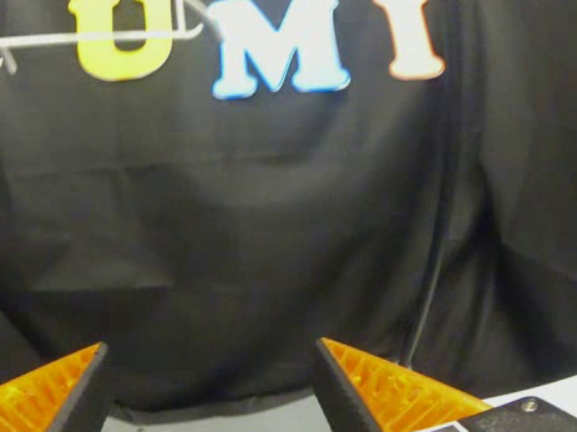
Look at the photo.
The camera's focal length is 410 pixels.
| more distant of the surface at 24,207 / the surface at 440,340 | surface at 440,340 |
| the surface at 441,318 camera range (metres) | 1.150 |
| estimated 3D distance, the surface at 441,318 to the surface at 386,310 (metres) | 0.206 |
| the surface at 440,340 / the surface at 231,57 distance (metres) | 1.125 |
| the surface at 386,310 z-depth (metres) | 1.108 |
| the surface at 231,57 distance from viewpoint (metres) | 0.870 |
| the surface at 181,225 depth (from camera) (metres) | 0.952 |
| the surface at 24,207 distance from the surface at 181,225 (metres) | 0.426 |
